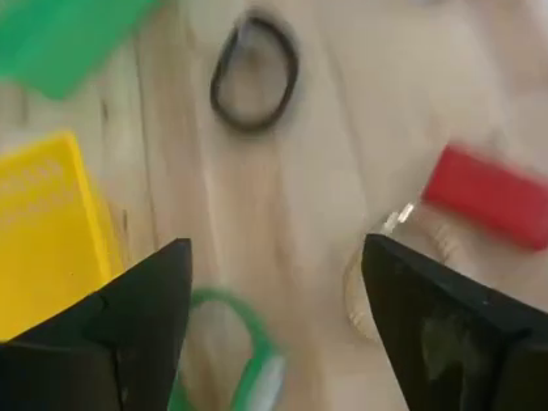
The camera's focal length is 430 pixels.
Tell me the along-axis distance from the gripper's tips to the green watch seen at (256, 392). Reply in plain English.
Measured along the approach axis, the fingertips are short of the green watch seen at (256, 392) by 4.0 cm.
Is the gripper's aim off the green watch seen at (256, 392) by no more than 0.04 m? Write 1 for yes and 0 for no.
0
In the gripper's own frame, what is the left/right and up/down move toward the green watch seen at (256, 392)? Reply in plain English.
The alignment correction needed for the green watch seen at (256, 392) in the tool frame is 0.5 cm to the left and 8.9 cm down.
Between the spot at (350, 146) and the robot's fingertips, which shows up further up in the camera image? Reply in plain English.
The spot at (350, 146) is further up in the camera image.
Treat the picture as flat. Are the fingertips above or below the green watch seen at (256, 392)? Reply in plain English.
In the picture, the fingertips are above the green watch seen at (256, 392).
